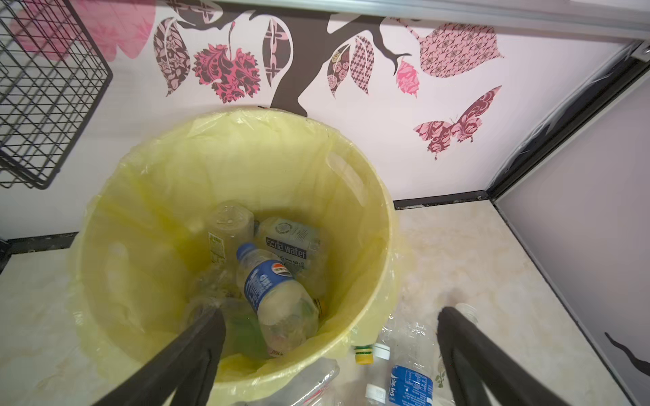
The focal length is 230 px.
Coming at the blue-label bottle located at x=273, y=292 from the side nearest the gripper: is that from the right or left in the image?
right

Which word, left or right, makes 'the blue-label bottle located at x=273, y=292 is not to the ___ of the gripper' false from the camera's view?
left

